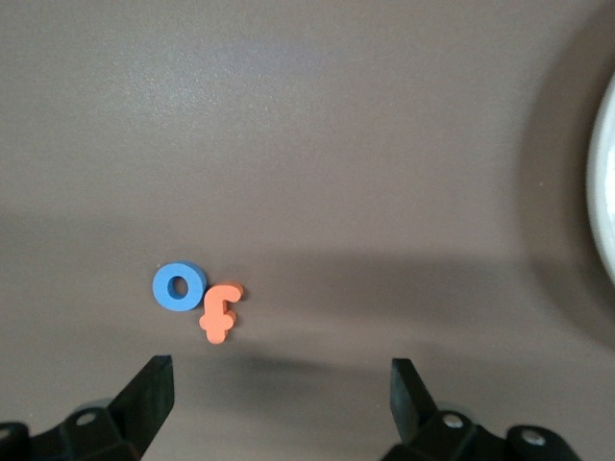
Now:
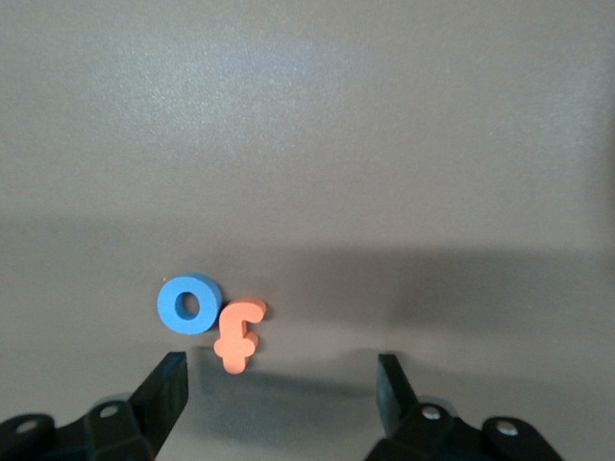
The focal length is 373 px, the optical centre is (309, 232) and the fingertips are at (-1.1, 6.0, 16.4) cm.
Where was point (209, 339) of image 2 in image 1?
[195, 315]
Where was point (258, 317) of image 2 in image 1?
[236, 298]
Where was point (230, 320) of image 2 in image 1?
[213, 300]
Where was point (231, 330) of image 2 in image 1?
[213, 308]
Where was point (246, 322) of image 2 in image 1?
[226, 301]
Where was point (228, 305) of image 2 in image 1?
[211, 288]
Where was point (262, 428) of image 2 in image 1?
[239, 391]
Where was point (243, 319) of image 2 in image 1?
[224, 299]
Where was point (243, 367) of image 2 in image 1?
[223, 338]
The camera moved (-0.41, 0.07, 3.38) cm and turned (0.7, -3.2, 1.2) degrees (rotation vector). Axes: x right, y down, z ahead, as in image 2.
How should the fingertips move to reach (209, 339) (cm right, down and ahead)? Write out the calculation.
Same point in image 1: (195, 315)
Lens distortion: small
Without the rotation = (195, 315) rotated by (-0.7, 3.2, -1.2) degrees = (219, 321)
Shift in y = 321 - 339 = -18 px
Pixels from centre = 321 - 232 = 89 px
Depth = (focal length * move down - pixels from centre * move ahead) / shift = (373 * 0.07 - 89 * 3.38) / (-18) = (26.11 - 300.82) / (-18) = -274.71 / (-18) = 15.3 cm
Right of the camera = (x - centre x) * depth / focal length = (209 - 309) * 15.3 / 373 = -4.1 cm
Down from the camera = (y - centre y) * depth / focal length = (339 - 232) * 15.3 / 373 = 4.4 cm
From the fingertips = (right, down, depth) - fingertips = (-4.1, 4.4, 15.3) - (-1.1, 6.0, 16.4) = (-3.0, -1.6, -1.1) cm
Between the fingers? maybe
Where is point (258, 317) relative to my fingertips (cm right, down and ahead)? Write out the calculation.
Same point in image 1: (236, 298)
Lens distortion: small
Without the rotation = (236, 298) rotated by (-0.7, 3.2, -1.2) degrees = (259, 303)
Shift in y = 303 - 317 = -14 px
Pixels from centre = 303 - 232 = 71 px
Depth = (focal length * move down - pixels from centre * move ahead) / shift = (373 * 0.07 - 71 * 3.38) / (-14) = (26.11 - 239.98) / (-14) = -213.87 / (-14) = 15.3 cm
Right of the camera = (x - centre x) * depth / focal length = (258 - 309) * 15.3 / 373 = -2.1 cm
Down from the camera = (y - centre y) * depth / focal length = (317 - 232) * 15.3 / 373 = 3.5 cm
From the fingertips = (right, down, depth) - fingertips = (-2.1, 3.5, 15.3) - (-1.1, 6.0, 16.4) = (-1.0, -2.5, -1.1) cm
Between the fingers? no
